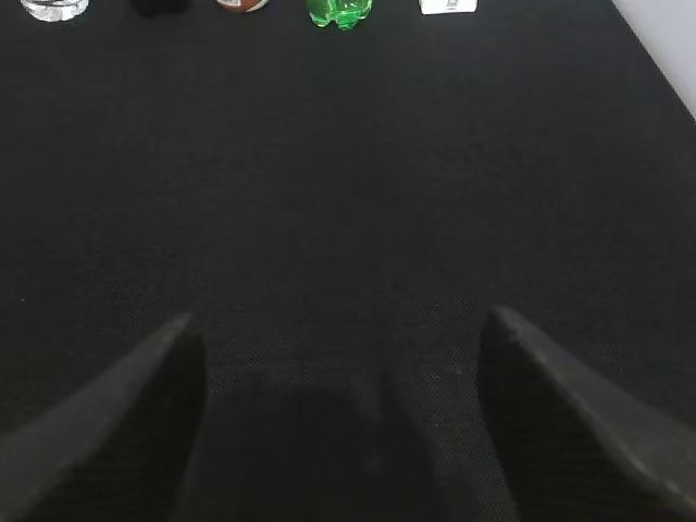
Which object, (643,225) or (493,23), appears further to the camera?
(493,23)

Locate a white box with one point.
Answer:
(448, 8)

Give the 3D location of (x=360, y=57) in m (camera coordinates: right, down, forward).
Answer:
(0.008, -0.152, 0.441)

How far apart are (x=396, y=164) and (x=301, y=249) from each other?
0.09m

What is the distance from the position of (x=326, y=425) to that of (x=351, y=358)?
0.04 metres

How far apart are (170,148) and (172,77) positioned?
82 millimetres

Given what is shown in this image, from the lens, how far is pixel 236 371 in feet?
0.90

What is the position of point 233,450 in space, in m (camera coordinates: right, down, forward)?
(-0.055, 0.098, 0.251)

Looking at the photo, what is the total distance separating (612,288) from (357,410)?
16.2 centimetres

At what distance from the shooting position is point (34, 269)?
311 mm

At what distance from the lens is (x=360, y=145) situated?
1.235ft

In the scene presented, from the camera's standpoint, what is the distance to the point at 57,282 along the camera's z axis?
306 millimetres

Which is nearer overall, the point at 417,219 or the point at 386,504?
the point at 386,504

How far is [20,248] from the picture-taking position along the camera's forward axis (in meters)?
0.32

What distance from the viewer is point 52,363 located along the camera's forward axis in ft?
0.90

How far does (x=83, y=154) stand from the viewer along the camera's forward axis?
1.212 ft

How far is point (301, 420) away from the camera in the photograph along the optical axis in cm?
25.9

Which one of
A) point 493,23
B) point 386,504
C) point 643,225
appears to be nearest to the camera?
point 386,504
